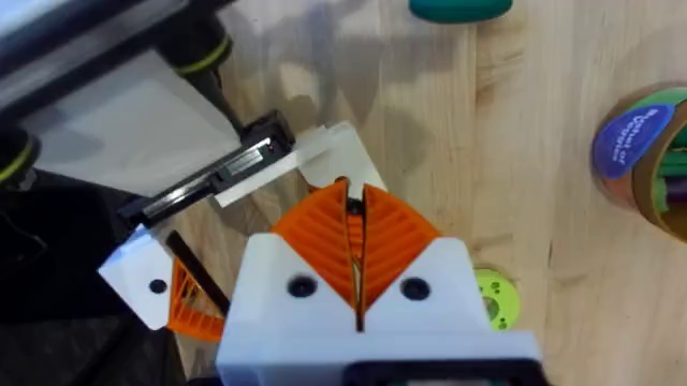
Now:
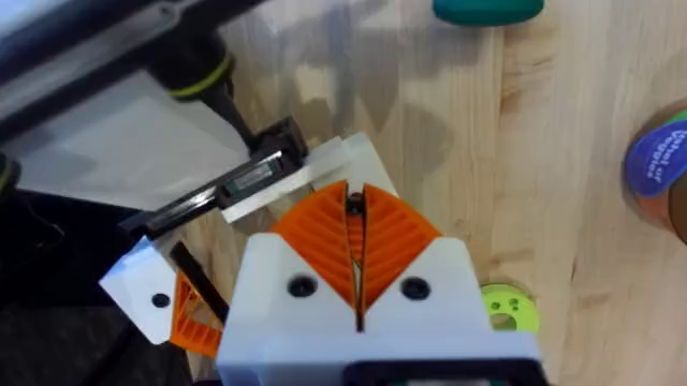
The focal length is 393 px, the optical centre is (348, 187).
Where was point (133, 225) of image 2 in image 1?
[130, 212]
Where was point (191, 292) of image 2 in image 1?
[187, 278]
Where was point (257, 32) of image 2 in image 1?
[241, 32]
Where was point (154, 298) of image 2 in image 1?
[151, 284]
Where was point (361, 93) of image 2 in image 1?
[343, 89]
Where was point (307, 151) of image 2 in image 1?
[294, 138]
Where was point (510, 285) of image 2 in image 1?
[492, 270]
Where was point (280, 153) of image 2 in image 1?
[269, 140]
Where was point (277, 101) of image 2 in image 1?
[262, 97]
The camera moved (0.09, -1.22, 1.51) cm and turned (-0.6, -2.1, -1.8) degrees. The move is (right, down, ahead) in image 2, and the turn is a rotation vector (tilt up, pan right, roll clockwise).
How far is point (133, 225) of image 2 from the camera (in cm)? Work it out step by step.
In image 1: (130, 212)
Lens distortion: small
Corrected for the turn = (130, 212) rotated by (0.6, 2.1, 1.8) degrees = (148, 201)
Parallax in y = 201 − 225 = -24 px
Pixels from centre = 201 − 187 = 14 px
Depth = (focal length × move down − pixels from centre × move ahead) ÷ parallax = (393 × (-1.22) − 14 × 1.51) ÷ (-24) = (-479.46 − 21.14) ÷ (-24) = -500.6 ÷ (-24) = 20.9 cm
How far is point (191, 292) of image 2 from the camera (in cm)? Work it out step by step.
In image 1: (187, 278)
Lens distortion: small
Corrected for the turn = (187, 278) rotated by (0.6, 2.1, 1.8) degrees = (201, 268)
Parallax in y = 268 − 292 = -24 px
Pixels from centre = 268 − 187 = 81 px
Depth = (focal length × move down − pixels from centre × move ahead) ÷ parallax = (393 × (-1.22) − 81 × 1.51) ÷ (-24) = (-479.46 − 122.31) ÷ (-24) = -601.77 ÷ (-24) = 25.1 cm
